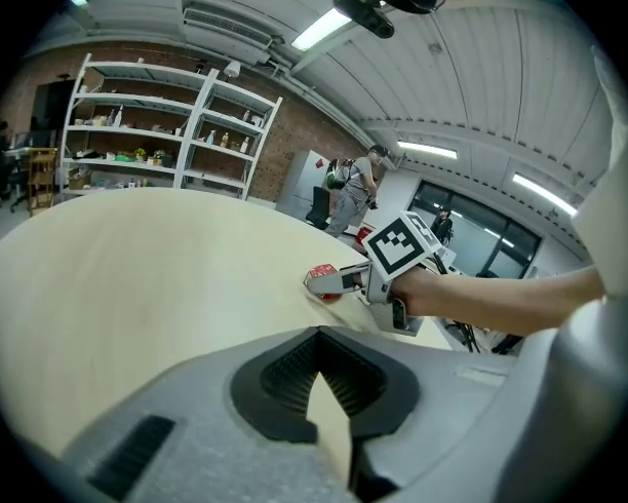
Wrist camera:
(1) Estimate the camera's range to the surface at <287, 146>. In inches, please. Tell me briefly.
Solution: Estimated at 103.8 inches.
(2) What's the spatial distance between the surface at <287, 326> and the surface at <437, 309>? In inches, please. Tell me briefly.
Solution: About 8.3 inches.
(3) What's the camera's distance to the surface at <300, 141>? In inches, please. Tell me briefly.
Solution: About 105.9 inches.
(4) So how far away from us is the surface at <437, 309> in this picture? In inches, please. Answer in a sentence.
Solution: It's about 7.1 inches away.
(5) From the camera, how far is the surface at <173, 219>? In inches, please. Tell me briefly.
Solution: Estimated at 11.1 inches.
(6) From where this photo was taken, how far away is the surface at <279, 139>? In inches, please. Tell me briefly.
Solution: About 97.8 inches.
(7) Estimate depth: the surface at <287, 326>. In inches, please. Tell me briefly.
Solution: About 7.4 inches from the camera.
